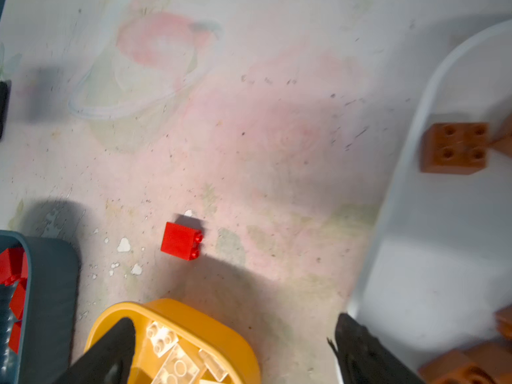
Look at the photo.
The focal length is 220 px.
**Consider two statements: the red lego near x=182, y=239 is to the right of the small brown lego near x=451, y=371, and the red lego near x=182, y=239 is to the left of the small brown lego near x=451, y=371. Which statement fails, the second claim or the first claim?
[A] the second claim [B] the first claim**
[B]

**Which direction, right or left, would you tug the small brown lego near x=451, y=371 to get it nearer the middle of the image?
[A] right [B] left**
[B]

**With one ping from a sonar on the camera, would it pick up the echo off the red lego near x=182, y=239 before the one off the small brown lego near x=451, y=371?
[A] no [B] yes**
[A]

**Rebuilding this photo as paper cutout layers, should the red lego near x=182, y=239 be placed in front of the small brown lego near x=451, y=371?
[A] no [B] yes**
[A]

